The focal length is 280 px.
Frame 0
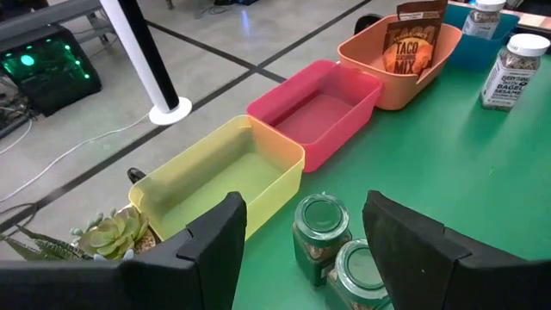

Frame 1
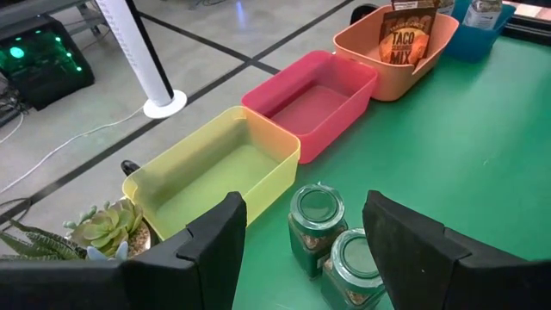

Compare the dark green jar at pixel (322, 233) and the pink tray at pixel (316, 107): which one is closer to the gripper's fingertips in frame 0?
The dark green jar.
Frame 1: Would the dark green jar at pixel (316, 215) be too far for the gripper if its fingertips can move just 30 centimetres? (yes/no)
No.
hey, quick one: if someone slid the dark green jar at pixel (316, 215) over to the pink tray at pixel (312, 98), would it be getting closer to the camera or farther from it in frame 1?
Farther.
